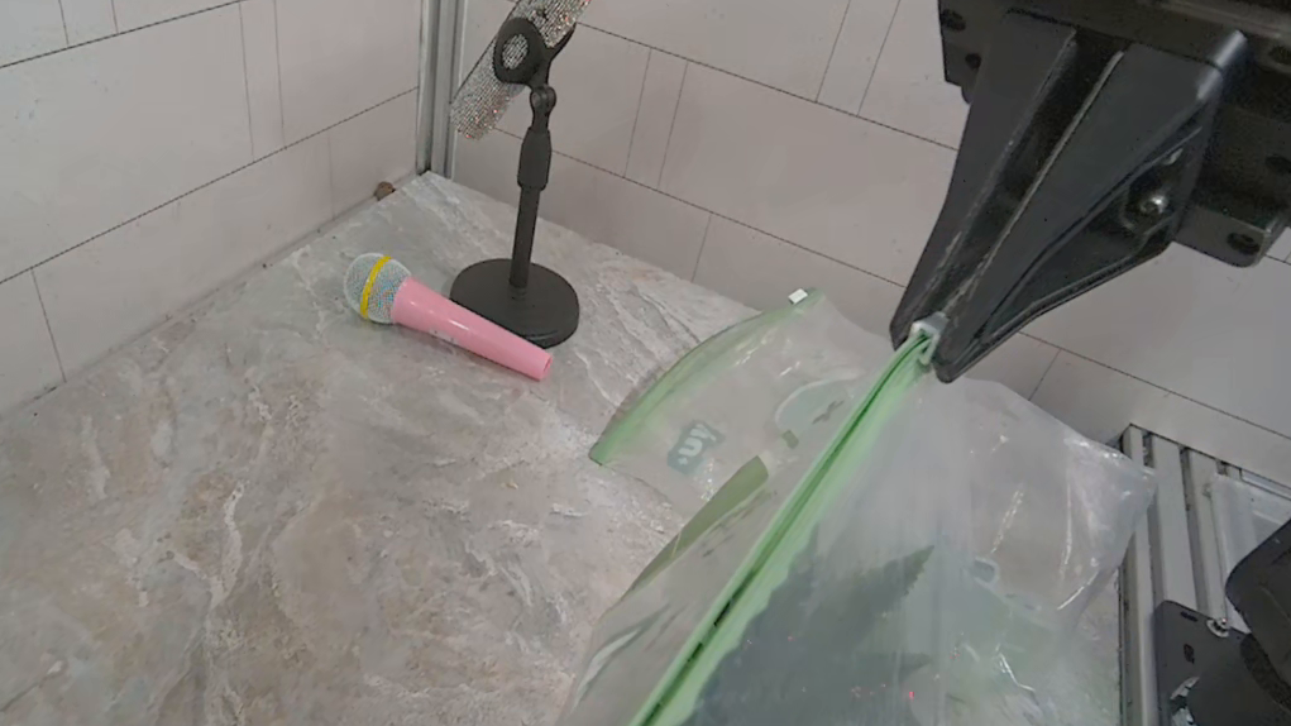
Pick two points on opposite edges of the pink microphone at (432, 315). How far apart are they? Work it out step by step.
Real size ≈ 17.1 cm
Edge pixels: (348, 273), (545, 371)
Apparent size = √((545 - 348)² + (371 - 273)²) = 220 px
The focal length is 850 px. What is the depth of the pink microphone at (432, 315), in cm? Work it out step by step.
Distance from the camera = focal length × real size / apparent size = 850 × 17.1 / 220 = 66.1 cm
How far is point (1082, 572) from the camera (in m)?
0.601
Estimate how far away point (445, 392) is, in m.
0.643
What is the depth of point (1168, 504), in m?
0.668
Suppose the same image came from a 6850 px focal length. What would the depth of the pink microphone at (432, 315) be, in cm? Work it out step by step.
Distance from the camera = focal length × real size / apparent size = 6850 × 17.1 / 220 = 532.4 cm
